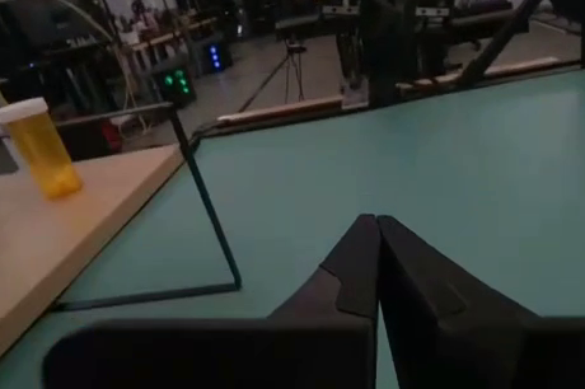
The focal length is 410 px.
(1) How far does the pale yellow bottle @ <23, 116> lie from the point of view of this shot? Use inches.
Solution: 9.7 inches
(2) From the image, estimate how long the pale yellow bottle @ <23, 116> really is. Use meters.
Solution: 0.062 meters
